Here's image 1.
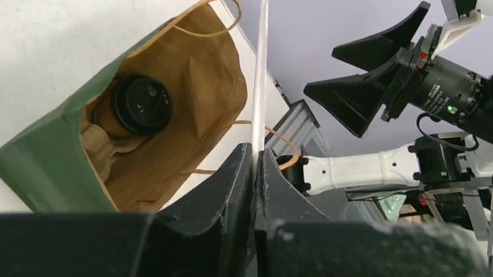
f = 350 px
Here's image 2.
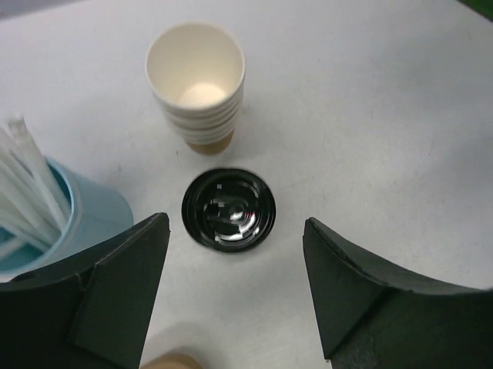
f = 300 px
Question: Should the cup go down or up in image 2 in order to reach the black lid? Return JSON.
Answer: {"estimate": "down"}

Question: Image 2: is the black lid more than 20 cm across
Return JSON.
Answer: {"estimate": false}

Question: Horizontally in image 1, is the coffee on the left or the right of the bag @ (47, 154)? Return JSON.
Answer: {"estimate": "right"}

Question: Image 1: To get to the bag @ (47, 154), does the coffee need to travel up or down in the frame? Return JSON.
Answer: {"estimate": "down"}

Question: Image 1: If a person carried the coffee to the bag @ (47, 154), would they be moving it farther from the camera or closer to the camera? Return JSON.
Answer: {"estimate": "closer"}

